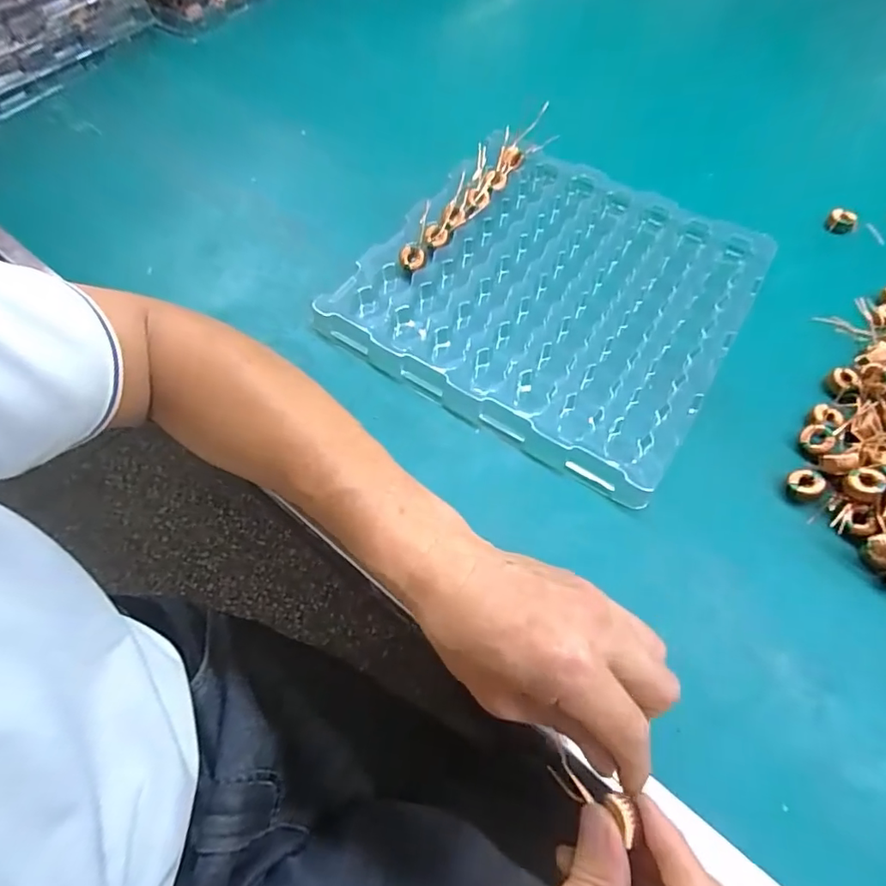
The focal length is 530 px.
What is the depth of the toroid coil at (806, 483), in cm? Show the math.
Edge pixels: (784, 484), (826, 484)
Physical size ≈ 2.9 cm
Size in pixels = 826 − 784 = 42 px
Distance = focal length × physical size / size in pixels = 530 × 2.9 / 42 = 36.6 cm
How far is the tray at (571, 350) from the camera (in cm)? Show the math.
Edge pixels: (360, 257), (691, 427)
Physical size ≈ 31.5 cm
Size in pixels = √((691 − 360)² + (427 − 257)²) = 372 px
Distance = focal length × physical size / size in pixels = 530 × 31.5 / 372 = 44.9 cm
